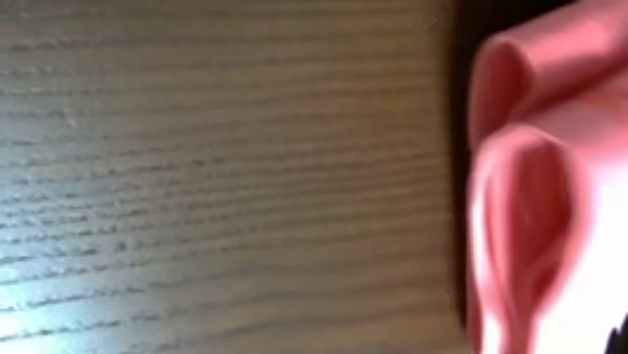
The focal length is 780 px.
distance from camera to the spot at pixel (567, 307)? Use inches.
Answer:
Approx. 7.4 inches.
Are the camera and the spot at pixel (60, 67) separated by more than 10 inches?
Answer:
Nope.
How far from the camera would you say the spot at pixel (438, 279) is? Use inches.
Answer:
Approx. 8.7 inches.
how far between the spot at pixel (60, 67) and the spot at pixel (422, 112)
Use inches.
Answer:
Approx. 3.6 inches.
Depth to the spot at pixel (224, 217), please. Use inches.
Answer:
Approx. 7.1 inches.
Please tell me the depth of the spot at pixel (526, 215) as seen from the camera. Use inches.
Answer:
Approx. 7.6 inches.
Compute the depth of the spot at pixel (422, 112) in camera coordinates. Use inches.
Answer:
Approx. 7.8 inches.
